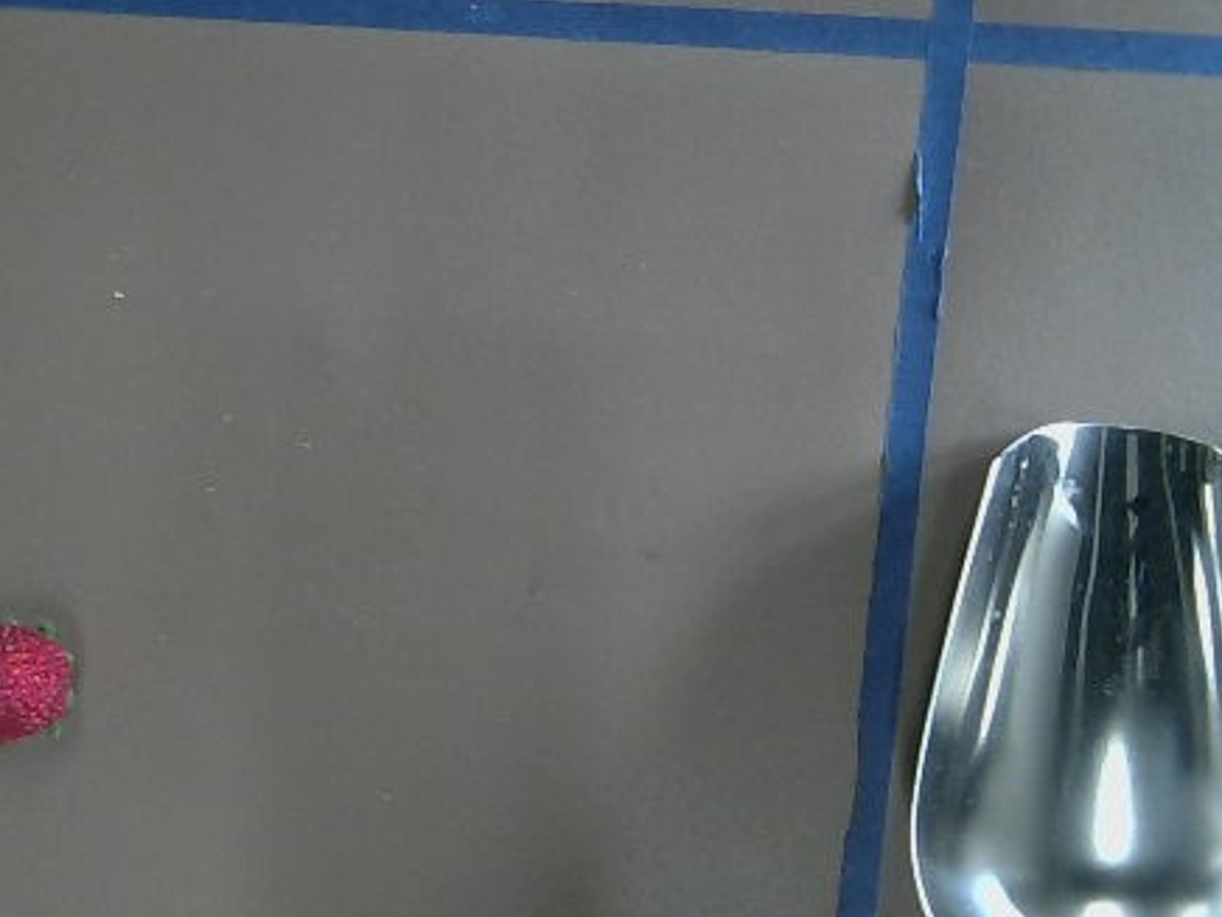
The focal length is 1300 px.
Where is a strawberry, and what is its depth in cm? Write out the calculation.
Location: (7, 668)
Opposite edges: (8, 623), (8, 741)
Size in the image = 741 - 623 = 118 px
True size: about 3.1 cm
Distance = focal length * true size / size in the image = 1300 * 3.1 / 118 = 34.2 cm
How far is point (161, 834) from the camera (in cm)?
35.8
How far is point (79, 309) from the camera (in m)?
0.35
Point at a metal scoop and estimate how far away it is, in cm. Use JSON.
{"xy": [1133, 817], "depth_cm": 30.3}
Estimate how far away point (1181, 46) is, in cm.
32.1
